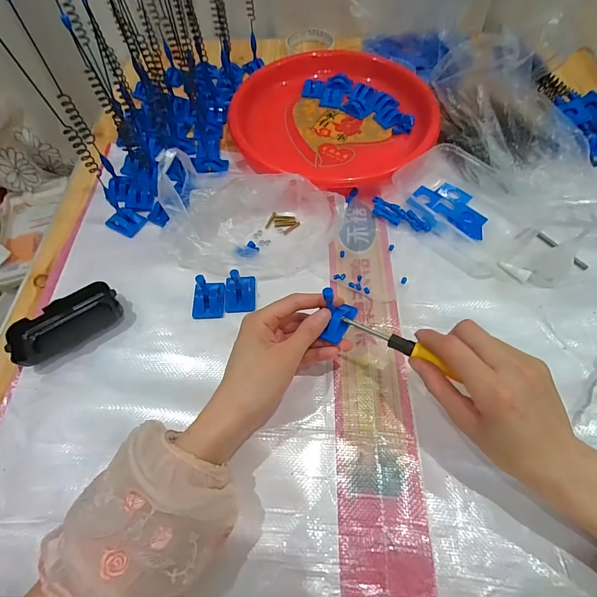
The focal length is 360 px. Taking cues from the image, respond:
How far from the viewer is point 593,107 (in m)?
0.505

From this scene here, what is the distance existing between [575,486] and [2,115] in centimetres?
121.6

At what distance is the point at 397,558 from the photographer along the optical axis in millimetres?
287

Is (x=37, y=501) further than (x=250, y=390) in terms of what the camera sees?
Yes

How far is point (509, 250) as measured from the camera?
0.437 m

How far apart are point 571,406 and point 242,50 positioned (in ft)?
2.526

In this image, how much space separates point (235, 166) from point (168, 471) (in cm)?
42.4

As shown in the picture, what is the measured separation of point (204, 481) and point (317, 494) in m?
0.107

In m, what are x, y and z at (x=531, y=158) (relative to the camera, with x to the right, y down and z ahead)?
(0.326, -0.196, 0.497)

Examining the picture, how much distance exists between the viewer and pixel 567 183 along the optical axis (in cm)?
44.2

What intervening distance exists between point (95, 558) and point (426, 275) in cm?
39.3

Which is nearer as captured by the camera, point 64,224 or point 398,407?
point 398,407

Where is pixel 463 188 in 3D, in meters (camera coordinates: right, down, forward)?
(0.226, -0.151, 0.488)

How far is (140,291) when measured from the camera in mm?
420

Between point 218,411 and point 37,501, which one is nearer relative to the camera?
point 218,411

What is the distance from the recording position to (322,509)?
1.001 feet

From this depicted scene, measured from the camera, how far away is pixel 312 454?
0.326 metres

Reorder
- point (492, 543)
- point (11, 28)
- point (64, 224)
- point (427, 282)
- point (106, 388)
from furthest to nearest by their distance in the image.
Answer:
1. point (11, 28)
2. point (64, 224)
3. point (427, 282)
4. point (106, 388)
5. point (492, 543)

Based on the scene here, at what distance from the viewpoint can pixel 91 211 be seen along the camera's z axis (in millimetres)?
484

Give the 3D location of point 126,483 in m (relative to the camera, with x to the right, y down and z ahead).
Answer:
(-0.117, 0.125, 0.241)

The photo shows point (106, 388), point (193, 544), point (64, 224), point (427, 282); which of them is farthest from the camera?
point (64, 224)

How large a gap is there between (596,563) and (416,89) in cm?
57.0

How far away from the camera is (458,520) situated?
29.9cm
